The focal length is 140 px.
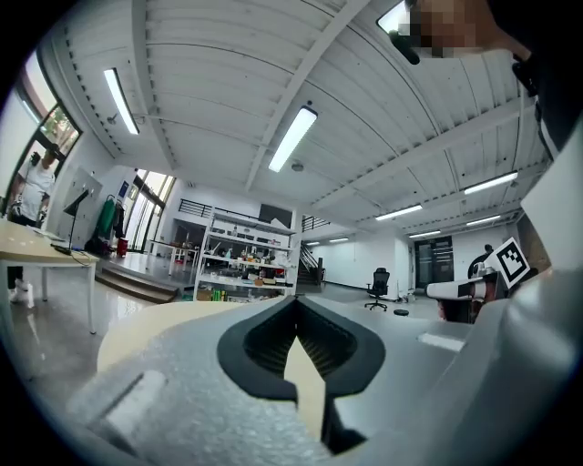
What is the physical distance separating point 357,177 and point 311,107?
5.310 ft

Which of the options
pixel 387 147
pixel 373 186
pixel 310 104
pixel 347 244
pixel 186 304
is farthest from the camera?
pixel 347 244

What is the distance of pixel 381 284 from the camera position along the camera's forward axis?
342.1 cm

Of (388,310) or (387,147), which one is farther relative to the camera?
(388,310)

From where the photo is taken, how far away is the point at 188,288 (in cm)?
237.6

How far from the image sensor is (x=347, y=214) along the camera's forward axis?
4223 millimetres

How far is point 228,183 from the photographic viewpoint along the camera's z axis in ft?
9.972

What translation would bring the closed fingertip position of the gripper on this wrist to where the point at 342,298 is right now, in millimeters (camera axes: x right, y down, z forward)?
(1572, 2161, 3910)

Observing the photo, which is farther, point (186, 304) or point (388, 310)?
point (388, 310)

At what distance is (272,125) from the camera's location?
57.60 inches

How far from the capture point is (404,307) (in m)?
3.091

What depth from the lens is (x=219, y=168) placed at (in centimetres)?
269.6

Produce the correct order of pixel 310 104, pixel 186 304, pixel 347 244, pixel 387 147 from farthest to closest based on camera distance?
pixel 347 244
pixel 387 147
pixel 310 104
pixel 186 304

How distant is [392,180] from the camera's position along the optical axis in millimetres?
2315

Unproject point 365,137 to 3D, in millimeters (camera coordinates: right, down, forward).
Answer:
(1029, -1302, 1599)

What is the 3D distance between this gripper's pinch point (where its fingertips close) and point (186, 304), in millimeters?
909

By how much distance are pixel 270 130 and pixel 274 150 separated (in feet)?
1.666

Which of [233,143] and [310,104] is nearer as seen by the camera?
[310,104]

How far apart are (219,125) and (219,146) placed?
470 millimetres

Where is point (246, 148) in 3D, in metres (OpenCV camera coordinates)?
(-0.805, -1.401, 2.112)

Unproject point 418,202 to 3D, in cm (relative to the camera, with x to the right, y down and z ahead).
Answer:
(320.5, -69.3, 275.4)

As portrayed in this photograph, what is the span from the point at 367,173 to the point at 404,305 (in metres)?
4.100

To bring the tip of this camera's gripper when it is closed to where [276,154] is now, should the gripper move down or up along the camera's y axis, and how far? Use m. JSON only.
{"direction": "up", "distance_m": 1.090}

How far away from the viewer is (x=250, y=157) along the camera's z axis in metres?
2.334

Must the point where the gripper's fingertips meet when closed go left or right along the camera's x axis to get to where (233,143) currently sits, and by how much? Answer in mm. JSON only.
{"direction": "left", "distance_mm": 1004}

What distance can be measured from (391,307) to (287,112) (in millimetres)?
5137

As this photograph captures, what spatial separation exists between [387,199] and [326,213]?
5.867 ft
